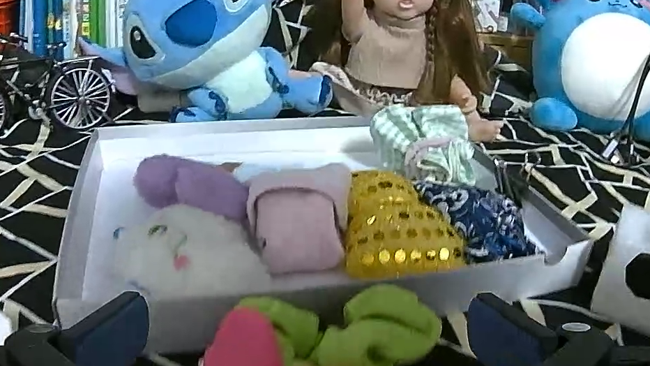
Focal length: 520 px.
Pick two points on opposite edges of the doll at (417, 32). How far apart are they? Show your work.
True size ~ 17.6 cm
Endpoints: (322, 57), (472, 18)
Size in pixels = sqrt((472 - 322)**2 + (57 - 18)**2) = 155 px
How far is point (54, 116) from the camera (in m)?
0.49
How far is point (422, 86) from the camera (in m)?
0.56
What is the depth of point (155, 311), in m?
0.22
